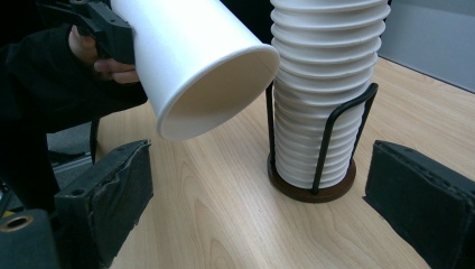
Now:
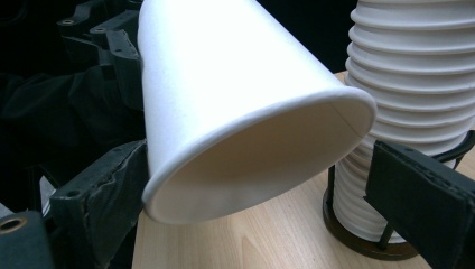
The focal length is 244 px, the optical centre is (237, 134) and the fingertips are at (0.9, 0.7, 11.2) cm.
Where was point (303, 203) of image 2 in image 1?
[250, 165]
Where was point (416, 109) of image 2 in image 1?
[323, 61]
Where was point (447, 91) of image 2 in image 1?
[343, 44]
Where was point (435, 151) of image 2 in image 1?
[345, 99]
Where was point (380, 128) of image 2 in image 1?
[300, 82]
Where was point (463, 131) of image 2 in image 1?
[363, 81]
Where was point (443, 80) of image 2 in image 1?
[339, 35]
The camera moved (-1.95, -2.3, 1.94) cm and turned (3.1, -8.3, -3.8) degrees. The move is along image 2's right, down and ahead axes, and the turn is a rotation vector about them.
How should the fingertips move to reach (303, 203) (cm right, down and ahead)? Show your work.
Match in image 1: (250, 165)
Lens distortion: small
With the camera's turn undone = (250, 165) rotated by (-3.1, 8.3, 3.8) degrees = (284, 181)
Parallax in y = 181 − 203 = -22 px
Pixels from centre = 181 − 134 = 47 px
Depth = (focal length × move down − pixels from centre × move ahead) / parallax = (244 × (-2.3) − 47 × 1.94) / (-22) = (-561.2 − 91.18) / (-22) = -652.38 / (-22) = 29.7 cm
Right of the camera = (x − centre x) × depth / focal length = (303 − 237) × 29.7 / 244 = 8.0 cm
Down from the camera = (y − centre y) × depth / focal length = (203 − 134) × 29.7 / 244 = 8.4 cm
From the fingertips = (right, down, depth) − fingertips = (8.0, 8.4, 29.7) − (0.9, 0.7, 11.2) = (7.1, 7.7, 18.5) cm
Between the fingers? no
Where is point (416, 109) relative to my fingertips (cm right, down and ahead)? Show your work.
Match in image 1: (323, 61)
Lens distortion: small
With the camera's turn undone = (323, 61) rotated by (-3.1, 8.3, 3.8) degrees = (368, 78)
Parallax in x = 368 − 416 = -48 px
Pixels from centre = 368 − 237 = 131 px
Depth = (focal length × move right − pixels from centre × move ahead) / parallax = (244 × (-1.95) − 131 × 1.94) / (-48) = (-475.8 − 254.14) / (-48) = -729.94 / (-48) = 15.2 cm
Right of the camera ≈ 11.3 cm
Down from the camera ≈ -1.6 cm
From the fingertips = (right, down, depth) − fingertips = (11.3, -1.6, 15.2) − (0.9, 0.7, 11.2) = (10.4, -2.3, 4.0) cm
Between the fingers? no
